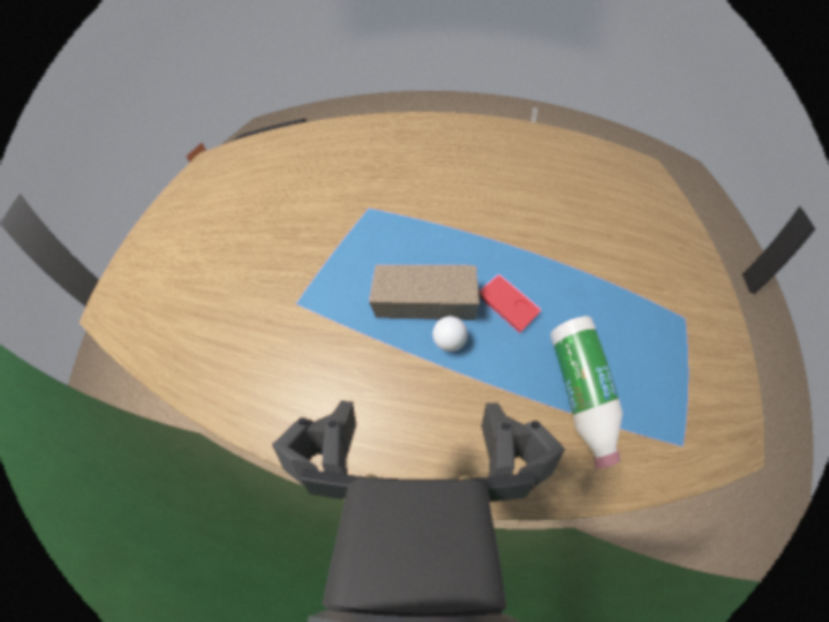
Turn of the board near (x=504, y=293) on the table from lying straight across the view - 50°
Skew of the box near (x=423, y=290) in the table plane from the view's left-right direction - 4°
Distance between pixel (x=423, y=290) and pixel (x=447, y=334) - 6.1 centimeters
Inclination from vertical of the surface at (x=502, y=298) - 89°
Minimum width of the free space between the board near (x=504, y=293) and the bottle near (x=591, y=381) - 3.3 centimeters
